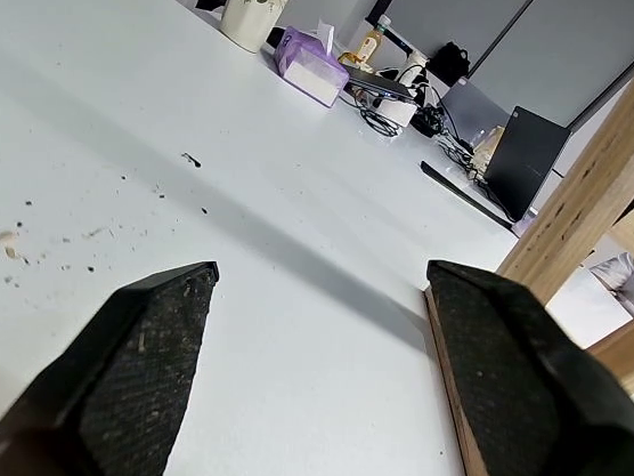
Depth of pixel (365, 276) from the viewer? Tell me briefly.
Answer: The camera is 0.246 m from pixel (365, 276).
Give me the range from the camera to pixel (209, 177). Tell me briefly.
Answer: I'd estimate 0.224 m.
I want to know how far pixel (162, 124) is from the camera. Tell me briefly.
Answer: Depth: 0.237 m.
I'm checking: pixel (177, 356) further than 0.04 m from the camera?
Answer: yes
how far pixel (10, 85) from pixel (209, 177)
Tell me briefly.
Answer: approx 0.106 m
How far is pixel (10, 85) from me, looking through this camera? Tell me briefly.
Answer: Looks like 0.178 m.
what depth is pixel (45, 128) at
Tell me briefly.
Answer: Pixel (45, 128) sits about 0.171 m away.
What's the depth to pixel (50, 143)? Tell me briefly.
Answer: Roughly 0.166 m.
